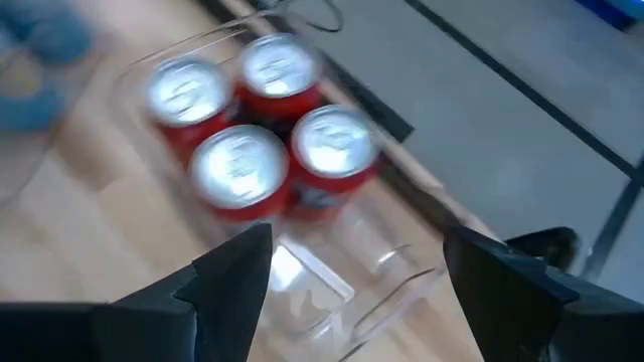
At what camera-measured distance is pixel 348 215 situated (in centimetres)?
33.9

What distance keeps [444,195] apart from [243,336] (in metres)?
0.303

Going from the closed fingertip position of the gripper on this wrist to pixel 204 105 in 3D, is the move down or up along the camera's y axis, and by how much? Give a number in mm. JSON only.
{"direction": "up", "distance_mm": 69}

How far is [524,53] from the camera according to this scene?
170.2cm

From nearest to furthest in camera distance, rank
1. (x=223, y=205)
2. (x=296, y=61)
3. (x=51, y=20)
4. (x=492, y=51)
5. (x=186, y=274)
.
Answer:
(x=186, y=274)
(x=223, y=205)
(x=296, y=61)
(x=51, y=20)
(x=492, y=51)

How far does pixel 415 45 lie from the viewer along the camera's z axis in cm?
160.3

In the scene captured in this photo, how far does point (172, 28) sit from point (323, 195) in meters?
0.306

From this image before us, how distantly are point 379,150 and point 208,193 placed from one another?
0.208m

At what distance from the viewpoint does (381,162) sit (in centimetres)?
35.8

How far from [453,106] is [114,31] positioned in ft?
4.628

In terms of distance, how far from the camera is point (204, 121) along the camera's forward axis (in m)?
0.215

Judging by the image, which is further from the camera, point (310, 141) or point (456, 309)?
point (456, 309)

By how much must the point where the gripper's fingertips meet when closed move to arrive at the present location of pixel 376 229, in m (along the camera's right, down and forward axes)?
(0.042, 0.031, 0.229)

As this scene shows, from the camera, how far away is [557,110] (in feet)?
5.221

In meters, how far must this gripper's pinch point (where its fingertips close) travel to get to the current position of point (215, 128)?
0.152

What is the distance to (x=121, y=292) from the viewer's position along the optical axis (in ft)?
0.925

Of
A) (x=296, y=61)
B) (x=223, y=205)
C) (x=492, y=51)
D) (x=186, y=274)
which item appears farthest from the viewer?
(x=492, y=51)

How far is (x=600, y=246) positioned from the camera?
1.351 meters

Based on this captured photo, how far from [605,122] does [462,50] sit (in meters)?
0.784

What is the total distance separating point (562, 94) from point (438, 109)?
2.319 ft

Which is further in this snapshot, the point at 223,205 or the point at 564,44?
the point at 564,44

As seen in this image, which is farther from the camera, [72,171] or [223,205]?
[72,171]

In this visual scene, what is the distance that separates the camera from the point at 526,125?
152.7 cm

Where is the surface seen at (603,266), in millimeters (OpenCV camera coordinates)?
(1124, 345, 1321)

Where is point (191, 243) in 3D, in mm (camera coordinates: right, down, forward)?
(-124, 58, 305)

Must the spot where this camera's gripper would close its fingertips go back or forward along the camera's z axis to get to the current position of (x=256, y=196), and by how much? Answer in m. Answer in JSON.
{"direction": "forward", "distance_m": 0.092}

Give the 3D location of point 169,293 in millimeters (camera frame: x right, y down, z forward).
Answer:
(-30, 21, 63)
